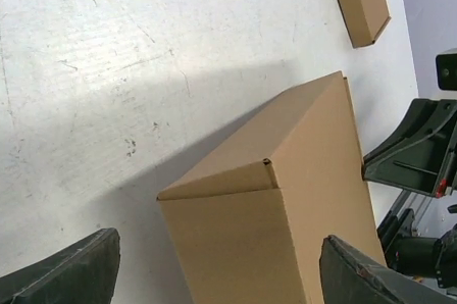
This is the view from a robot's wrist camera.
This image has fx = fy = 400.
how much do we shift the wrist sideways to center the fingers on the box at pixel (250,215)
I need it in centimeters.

1.3 cm to the right

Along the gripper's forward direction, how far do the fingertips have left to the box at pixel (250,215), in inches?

1.0 in

